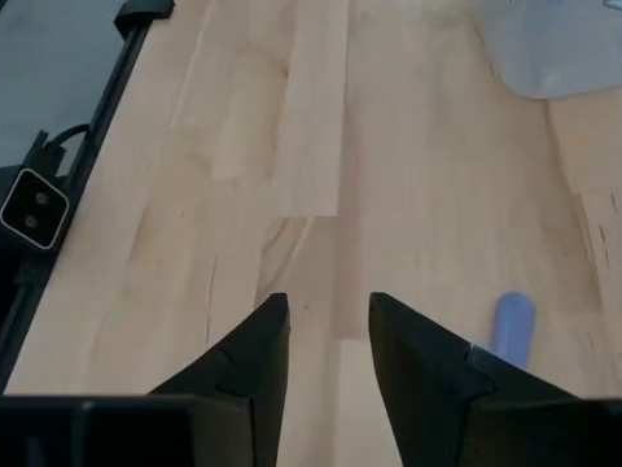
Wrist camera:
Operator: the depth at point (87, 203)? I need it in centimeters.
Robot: 30.7
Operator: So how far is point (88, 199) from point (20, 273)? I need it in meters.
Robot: 0.069
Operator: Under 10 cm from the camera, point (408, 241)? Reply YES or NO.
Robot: NO
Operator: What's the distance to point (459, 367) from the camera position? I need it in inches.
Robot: 2.7
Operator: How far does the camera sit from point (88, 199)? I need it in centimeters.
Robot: 30.9
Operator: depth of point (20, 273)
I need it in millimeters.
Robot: 279
